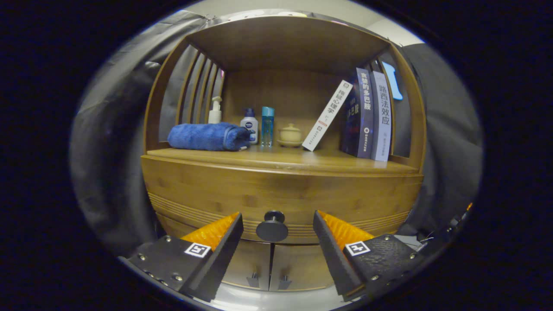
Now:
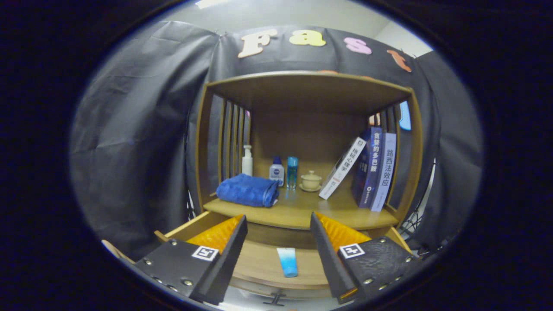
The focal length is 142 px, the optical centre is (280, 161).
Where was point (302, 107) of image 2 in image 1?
[280, 62]
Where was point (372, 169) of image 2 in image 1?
[366, 107]
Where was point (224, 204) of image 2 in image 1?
[176, 151]
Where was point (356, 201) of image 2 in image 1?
[352, 153]
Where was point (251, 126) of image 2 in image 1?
[224, 85]
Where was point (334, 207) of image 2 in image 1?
[324, 156]
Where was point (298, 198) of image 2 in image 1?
[275, 150]
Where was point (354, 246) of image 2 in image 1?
on the gripper
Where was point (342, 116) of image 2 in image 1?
[324, 75]
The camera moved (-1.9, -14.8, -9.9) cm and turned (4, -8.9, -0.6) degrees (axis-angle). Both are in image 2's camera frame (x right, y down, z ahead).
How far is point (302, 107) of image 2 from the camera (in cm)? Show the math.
Match in image 1: (280, 62)
Lens distortion: too large to triangulate
Depth ≈ 52.5 cm
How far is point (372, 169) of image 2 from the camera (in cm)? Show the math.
Match in image 1: (366, 107)
Lens distortion: too large to triangulate
Depth ≈ 33.5 cm
